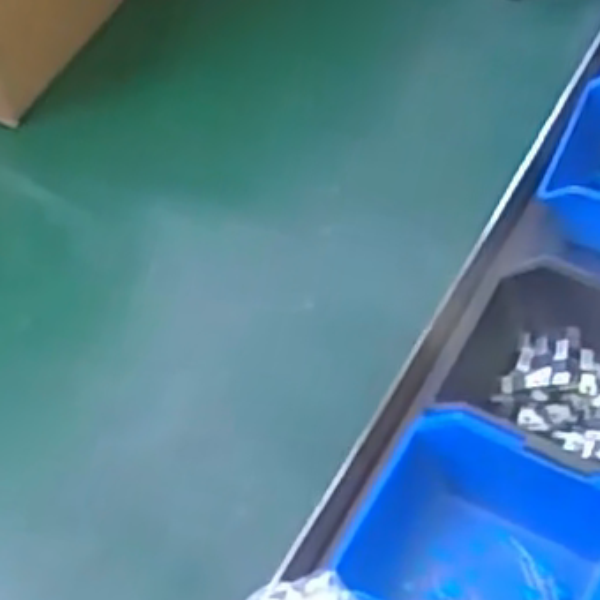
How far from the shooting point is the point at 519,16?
182.0 cm

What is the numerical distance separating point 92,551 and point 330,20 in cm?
92.0

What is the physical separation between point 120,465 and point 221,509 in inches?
5.81

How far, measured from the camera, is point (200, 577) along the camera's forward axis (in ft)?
4.469

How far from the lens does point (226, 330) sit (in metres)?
1.558

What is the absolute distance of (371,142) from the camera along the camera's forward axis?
1.748 m

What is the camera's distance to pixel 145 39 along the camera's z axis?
188.1cm

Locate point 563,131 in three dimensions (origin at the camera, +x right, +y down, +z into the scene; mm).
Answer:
(170, -108, 770)

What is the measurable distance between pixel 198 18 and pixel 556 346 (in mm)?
1330

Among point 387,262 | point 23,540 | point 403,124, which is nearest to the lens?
point 23,540

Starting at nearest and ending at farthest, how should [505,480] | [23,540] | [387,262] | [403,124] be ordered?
[505,480] → [23,540] → [387,262] → [403,124]

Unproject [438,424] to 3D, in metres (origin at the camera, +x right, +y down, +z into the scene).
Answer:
(0.073, 0.066, 0.628)

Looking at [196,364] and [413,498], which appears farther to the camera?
[196,364]

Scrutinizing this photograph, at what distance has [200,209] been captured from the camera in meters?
1.679

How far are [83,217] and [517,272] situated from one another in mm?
1064

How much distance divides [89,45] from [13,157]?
0.732ft

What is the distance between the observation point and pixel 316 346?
152.5 cm

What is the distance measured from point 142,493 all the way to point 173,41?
756 mm

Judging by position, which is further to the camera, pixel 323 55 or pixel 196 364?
pixel 323 55

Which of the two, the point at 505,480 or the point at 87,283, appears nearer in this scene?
the point at 505,480

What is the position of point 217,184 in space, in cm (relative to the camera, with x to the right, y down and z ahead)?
(-11.4, -16.1, 170.7)

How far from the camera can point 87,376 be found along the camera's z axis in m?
1.551

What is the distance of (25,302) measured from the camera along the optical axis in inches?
63.62
